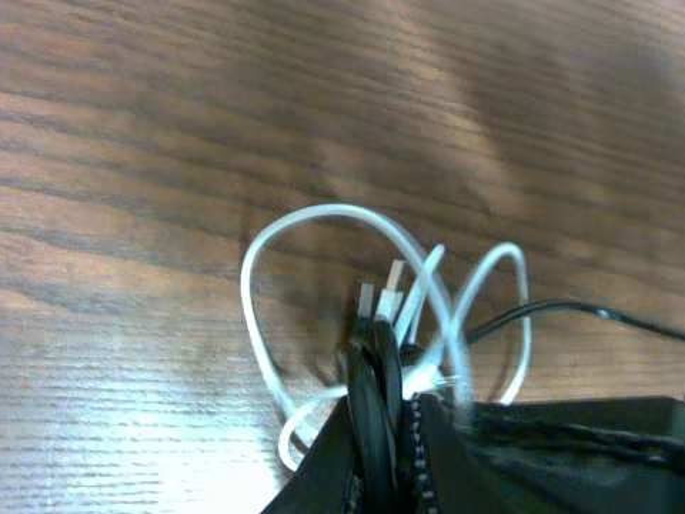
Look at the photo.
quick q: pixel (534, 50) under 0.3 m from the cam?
Yes
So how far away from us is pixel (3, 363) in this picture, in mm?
160 mm
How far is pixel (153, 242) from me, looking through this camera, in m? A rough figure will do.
0.17 m
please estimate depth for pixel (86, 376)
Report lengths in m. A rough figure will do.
0.17 m
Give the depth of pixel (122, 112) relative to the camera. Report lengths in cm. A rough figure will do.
17 cm
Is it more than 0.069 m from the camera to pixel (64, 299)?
Yes
